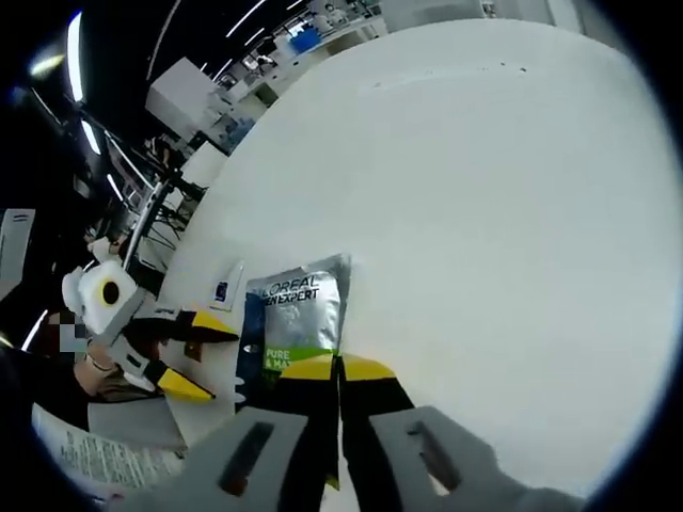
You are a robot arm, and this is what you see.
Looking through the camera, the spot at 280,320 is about 6.6 in away.
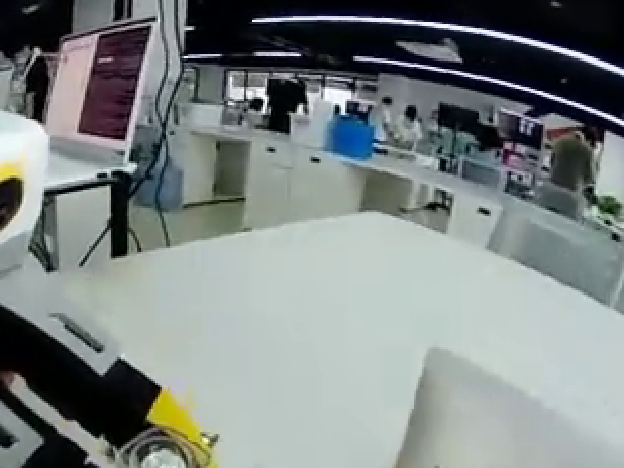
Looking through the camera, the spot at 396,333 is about 20.0 in away.
